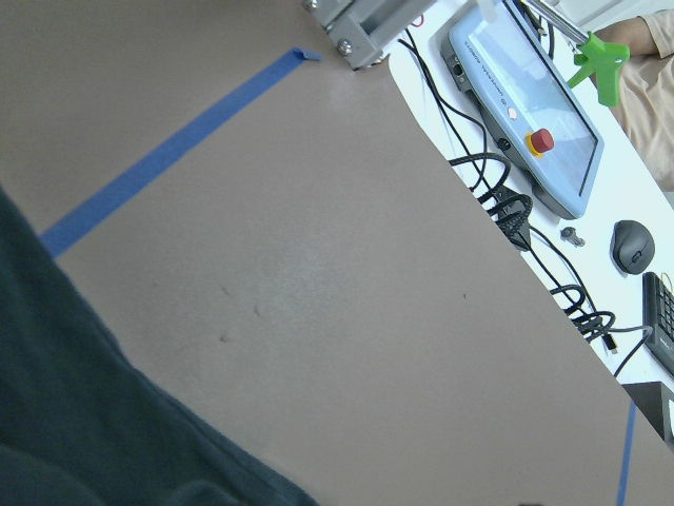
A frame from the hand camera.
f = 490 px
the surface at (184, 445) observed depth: 18.2 centimetres
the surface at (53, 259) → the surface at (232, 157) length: 9.6 centimetres
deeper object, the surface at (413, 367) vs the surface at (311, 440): the surface at (413, 367)
